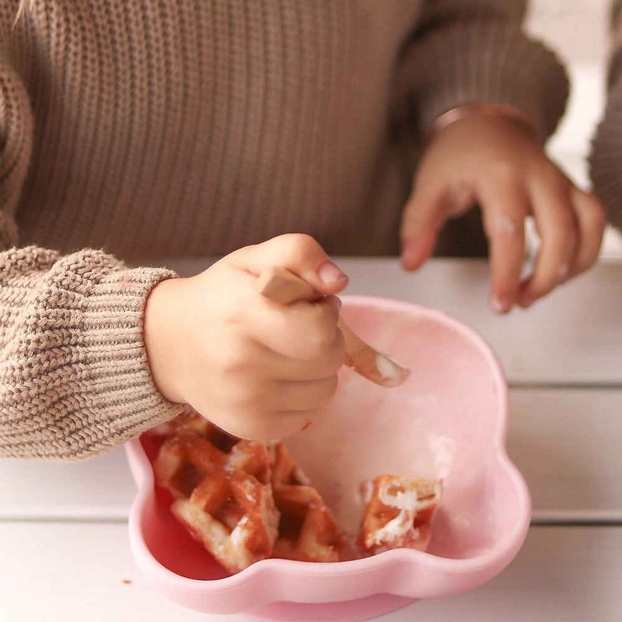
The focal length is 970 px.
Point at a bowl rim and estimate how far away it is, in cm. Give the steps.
Position in the image: (364, 563)
Edges: (140, 563), (504, 448)
Size in pixels = √((504 − 140)² + (563 − 448)²) = 382 px
Real size ≈ 11.9 cm
Distance = focal length × real size / size in pixels = 970 × 11.9 / 382 = 30.2 cm
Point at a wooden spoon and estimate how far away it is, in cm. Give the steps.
Position in the image: (354, 346)
Edges: (265, 271), (399, 384)
Size in pixels = √((399 − 265)² + (384 − 271)²) = 175 px
Real size ≈ 5.7 cm
Distance = focal length × real size / size in pixels = 970 × 5.7 / 175 = 31.6 cm
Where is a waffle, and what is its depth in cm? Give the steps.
Position in the image: (242, 495)
Edges: (150, 435), (337, 558)
Size in pixels = √((337 − 150)² + (558 − 435)²) = 224 px
Real size ≈ 7.7 cm
Distance = focal length × real size / size in pixels = 970 × 7.7 / 224 = 33.3 cm
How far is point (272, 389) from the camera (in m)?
0.296
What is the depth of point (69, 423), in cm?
32.8
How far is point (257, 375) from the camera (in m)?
0.290
